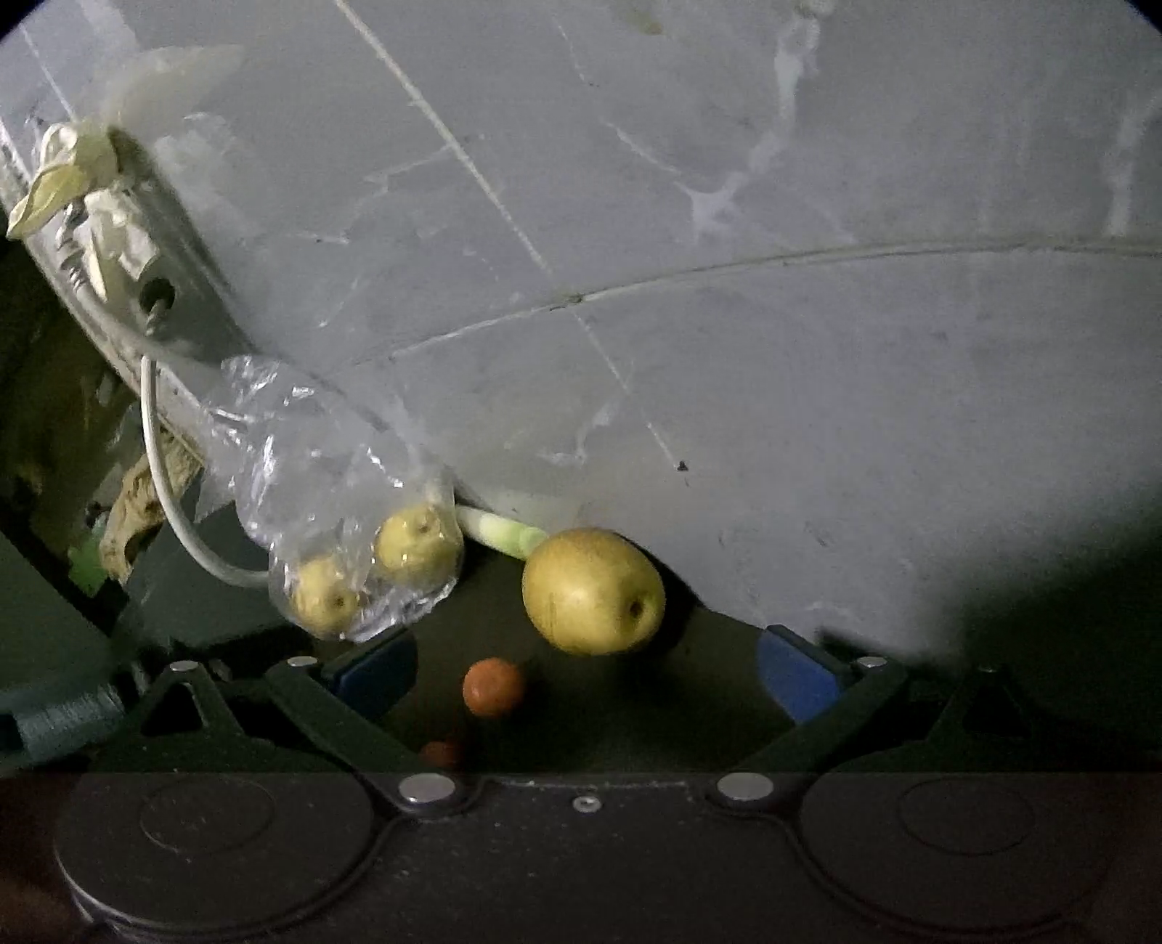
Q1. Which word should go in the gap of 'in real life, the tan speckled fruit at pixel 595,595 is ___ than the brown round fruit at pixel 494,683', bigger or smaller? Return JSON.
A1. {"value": "bigger"}

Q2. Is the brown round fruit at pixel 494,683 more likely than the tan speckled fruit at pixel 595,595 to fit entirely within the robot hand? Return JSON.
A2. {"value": "yes"}

